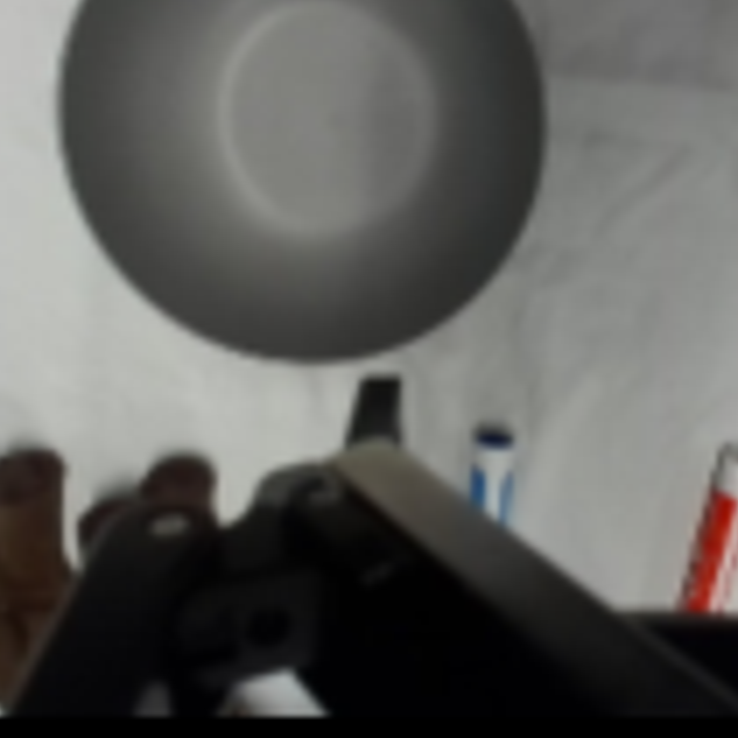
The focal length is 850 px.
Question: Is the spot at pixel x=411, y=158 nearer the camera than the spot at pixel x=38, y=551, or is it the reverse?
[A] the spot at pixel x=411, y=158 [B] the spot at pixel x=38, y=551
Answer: A

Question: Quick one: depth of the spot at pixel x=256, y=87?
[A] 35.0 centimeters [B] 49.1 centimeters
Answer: A

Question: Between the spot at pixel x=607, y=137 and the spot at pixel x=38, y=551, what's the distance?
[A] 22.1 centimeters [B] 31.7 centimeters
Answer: B

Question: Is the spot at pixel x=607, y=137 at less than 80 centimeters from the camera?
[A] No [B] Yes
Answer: B

